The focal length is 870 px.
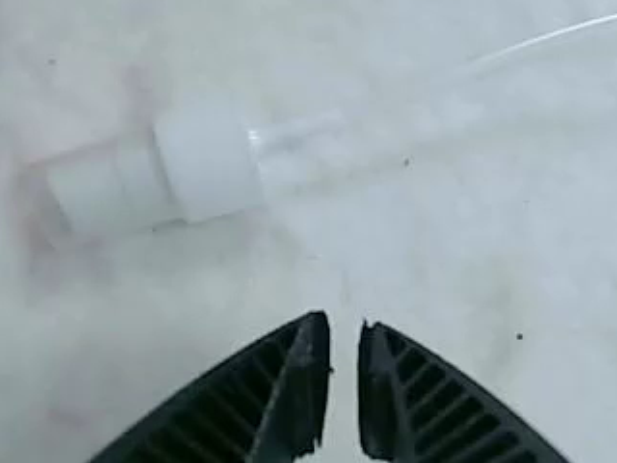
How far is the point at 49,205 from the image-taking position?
0.196 m

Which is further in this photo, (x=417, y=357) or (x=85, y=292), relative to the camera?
(x=85, y=292)

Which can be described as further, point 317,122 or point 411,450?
point 317,122

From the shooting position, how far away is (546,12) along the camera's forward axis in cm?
20.8

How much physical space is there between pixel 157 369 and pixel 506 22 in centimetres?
11.4

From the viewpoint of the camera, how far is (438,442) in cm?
10.7

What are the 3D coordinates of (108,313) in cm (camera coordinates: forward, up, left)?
(18.5, -1.7, 4.1)

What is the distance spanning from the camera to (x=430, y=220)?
18.9 cm

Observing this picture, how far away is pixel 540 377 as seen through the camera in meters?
0.176

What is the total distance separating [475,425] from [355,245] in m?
0.083

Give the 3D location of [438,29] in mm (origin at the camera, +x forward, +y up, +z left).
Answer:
(207, 48, -31)

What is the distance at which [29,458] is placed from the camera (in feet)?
0.570

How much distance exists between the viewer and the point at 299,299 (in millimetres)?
185

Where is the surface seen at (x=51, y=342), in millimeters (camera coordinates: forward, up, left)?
(183, -23, 52)

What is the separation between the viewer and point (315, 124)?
0.652 ft

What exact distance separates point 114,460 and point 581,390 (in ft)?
0.347

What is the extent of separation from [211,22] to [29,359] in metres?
0.087

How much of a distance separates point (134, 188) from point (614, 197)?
0.343ft

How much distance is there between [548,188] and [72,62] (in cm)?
11.3

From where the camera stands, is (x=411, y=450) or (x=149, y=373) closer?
(x=411, y=450)

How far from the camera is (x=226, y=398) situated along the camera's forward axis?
119 millimetres
